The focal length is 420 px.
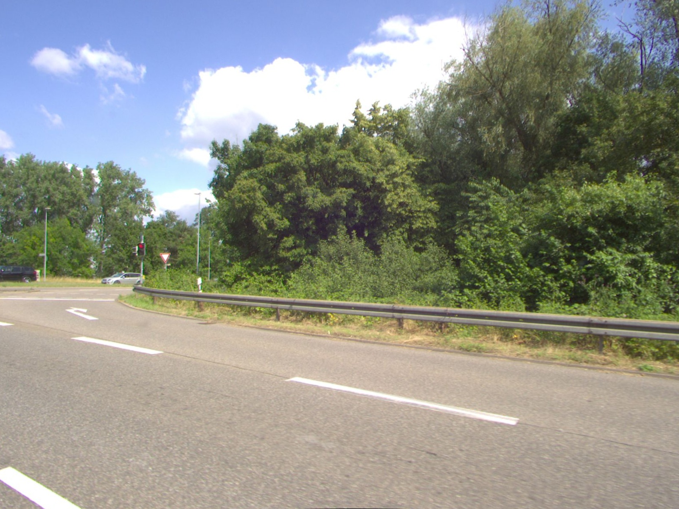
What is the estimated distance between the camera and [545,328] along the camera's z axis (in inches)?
304

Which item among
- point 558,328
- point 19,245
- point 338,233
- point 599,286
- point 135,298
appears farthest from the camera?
point 19,245

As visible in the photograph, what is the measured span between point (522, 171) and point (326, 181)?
11.8m

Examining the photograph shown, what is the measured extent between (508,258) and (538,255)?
1.16 m

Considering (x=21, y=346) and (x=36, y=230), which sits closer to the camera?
(x=21, y=346)

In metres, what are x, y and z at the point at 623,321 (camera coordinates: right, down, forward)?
(4.93, 1.12, 7.05)

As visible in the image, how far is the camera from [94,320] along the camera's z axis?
1197 centimetres

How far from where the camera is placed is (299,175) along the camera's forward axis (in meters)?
22.7

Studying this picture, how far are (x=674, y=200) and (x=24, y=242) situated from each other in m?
93.8

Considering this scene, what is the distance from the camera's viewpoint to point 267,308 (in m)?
12.8

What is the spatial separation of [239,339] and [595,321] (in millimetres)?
7155

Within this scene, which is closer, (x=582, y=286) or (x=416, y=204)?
(x=582, y=286)

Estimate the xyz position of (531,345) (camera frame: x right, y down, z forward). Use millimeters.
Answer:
(3990, 1804, 8494)

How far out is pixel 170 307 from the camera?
15.7m

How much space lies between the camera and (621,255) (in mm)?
10325

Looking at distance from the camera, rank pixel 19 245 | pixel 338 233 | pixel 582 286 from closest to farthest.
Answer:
pixel 582 286, pixel 338 233, pixel 19 245

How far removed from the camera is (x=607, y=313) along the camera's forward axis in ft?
26.8

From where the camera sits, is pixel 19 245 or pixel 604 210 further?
pixel 19 245

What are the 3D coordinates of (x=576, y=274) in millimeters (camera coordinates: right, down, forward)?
(6286, 499, 10864)

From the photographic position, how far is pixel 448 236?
25.3m

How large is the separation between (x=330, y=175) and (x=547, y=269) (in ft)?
48.1

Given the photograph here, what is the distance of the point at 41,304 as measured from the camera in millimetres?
16395

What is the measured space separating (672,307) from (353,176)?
656 inches
